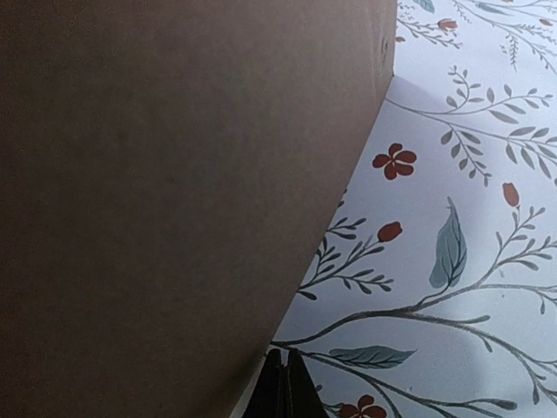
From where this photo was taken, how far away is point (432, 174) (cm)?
10.2 cm.
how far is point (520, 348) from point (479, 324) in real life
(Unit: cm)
1.8 cm.
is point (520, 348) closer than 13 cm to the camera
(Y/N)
Y.
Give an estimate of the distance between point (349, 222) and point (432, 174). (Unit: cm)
3.7 cm.
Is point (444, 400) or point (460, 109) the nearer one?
Point (444, 400).
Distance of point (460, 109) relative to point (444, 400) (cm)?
11.2 cm.
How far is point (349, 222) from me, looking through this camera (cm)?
11.1 cm.
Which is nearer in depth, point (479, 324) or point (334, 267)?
Point (479, 324).
